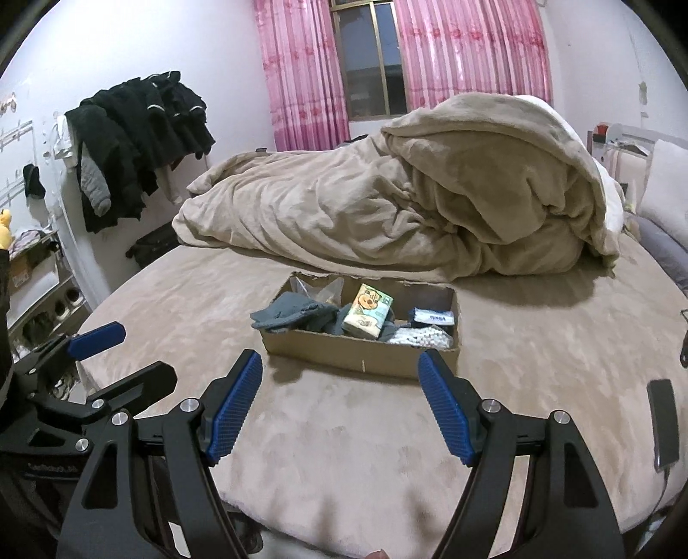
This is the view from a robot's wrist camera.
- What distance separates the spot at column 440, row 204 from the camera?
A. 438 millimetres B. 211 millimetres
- A.
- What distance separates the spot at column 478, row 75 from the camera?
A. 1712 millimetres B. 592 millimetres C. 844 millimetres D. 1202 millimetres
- A.
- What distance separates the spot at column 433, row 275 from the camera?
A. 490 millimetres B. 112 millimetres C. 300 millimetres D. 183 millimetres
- A.
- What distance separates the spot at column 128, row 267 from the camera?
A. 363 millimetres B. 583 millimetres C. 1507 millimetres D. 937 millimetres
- C.
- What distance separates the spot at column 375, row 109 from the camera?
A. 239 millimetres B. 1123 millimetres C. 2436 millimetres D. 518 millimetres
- C.
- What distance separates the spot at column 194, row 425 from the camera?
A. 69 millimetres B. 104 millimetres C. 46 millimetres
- A.
